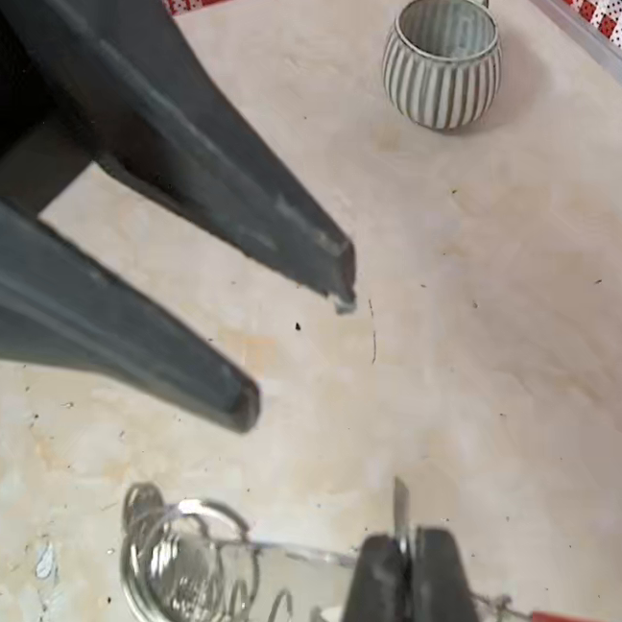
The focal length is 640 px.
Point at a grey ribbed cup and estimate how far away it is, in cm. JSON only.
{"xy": [448, 92], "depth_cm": 52.1}
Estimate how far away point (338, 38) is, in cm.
63.6
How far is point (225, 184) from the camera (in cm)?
10.7
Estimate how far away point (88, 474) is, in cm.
37.6
